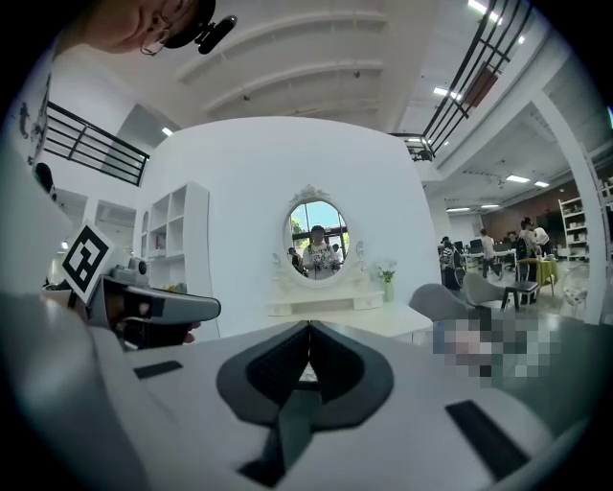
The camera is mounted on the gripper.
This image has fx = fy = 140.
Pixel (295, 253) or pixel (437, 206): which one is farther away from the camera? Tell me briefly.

Pixel (437, 206), it's more distant.

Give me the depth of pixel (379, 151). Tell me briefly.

It's roughly 100.3 centimetres from the lens.

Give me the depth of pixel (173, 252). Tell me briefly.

Roughly 95.6 centimetres from the viewpoint.

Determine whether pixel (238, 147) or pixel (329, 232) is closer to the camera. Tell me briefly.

It looks like pixel (329, 232) is nearer.

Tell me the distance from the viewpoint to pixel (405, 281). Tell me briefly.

The camera is 88.8 centimetres from pixel (405, 281).

